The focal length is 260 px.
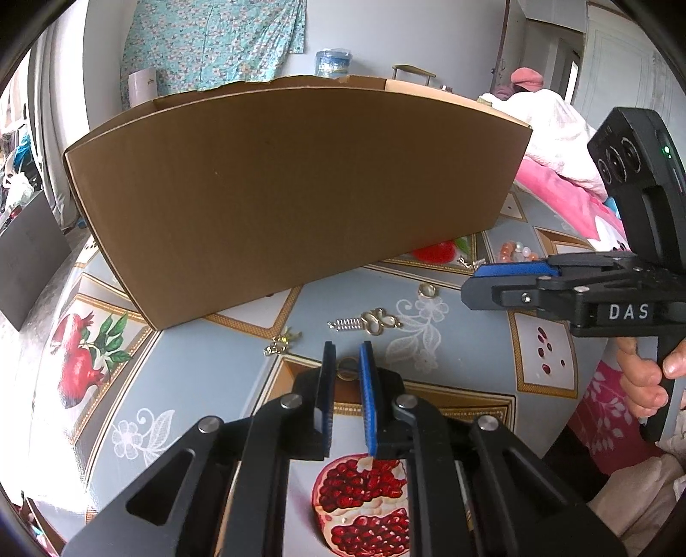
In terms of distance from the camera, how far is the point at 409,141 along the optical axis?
0.119 metres

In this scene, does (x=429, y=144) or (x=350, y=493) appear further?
(x=429, y=144)

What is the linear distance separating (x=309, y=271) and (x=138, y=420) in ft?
0.452

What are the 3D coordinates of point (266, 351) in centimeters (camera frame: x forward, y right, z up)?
(13.6, -4.1, -3.4)

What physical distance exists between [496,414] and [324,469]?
9.7 cm

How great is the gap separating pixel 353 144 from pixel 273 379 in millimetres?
121

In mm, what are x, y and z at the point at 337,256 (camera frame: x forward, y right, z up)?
(163, -3, 20)

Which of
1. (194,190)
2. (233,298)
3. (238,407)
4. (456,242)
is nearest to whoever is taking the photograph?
(194,190)

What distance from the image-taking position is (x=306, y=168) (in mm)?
108

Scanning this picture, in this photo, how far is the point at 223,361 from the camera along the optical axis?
129 mm

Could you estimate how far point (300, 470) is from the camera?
9.7cm

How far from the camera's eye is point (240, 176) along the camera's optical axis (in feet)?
0.315

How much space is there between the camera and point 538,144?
413 mm

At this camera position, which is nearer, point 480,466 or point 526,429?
point 480,466

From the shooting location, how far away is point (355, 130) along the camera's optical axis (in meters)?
0.103

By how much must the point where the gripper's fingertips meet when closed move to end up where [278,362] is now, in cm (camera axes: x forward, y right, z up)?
(0.2, -3.4, -0.4)

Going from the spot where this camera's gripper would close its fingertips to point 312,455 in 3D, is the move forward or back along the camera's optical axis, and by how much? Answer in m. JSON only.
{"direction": "back", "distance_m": 0.064}

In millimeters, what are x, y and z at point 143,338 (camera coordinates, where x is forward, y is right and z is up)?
(130, -126, -32)

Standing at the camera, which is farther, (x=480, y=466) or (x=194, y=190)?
(x=194, y=190)

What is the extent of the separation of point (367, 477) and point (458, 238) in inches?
7.95

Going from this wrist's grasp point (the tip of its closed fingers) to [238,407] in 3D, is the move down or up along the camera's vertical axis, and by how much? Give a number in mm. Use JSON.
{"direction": "down", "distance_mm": 24}

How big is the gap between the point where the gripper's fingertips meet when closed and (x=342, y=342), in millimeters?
15

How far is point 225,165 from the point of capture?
8.9 centimetres

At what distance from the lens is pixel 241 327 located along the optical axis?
145 millimetres

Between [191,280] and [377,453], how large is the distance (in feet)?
0.387

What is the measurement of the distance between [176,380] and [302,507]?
0.092 meters

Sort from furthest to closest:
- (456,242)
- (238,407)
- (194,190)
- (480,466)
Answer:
1. (456,242)
2. (238,407)
3. (194,190)
4. (480,466)
